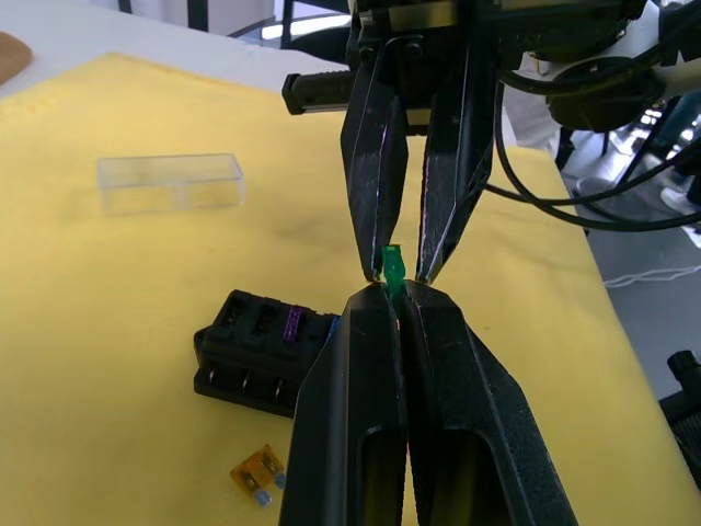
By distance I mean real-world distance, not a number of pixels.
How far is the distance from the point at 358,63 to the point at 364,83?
0.017 metres

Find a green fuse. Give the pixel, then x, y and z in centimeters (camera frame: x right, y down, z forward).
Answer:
[393,264], at (0.9, 0.1, 9.3)

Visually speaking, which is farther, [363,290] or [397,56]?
[397,56]

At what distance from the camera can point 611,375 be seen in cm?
25.1

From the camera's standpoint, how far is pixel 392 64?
0.416ft

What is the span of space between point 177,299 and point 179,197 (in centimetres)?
9.6

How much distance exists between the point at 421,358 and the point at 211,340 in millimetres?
136

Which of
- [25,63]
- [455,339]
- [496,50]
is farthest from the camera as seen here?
[25,63]

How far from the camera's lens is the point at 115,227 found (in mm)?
268

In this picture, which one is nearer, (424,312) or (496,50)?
(424,312)

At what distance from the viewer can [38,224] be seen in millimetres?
260

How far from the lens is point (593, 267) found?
1.102ft

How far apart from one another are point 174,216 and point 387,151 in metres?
0.213

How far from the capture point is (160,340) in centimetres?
21.2

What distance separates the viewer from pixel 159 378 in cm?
19.7

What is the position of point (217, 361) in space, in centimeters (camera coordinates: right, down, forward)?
(-5.6, 4.3, 18.4)

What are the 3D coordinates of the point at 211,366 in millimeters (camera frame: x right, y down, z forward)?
(-61, 47, 191)

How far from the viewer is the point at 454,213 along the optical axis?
10.1 cm
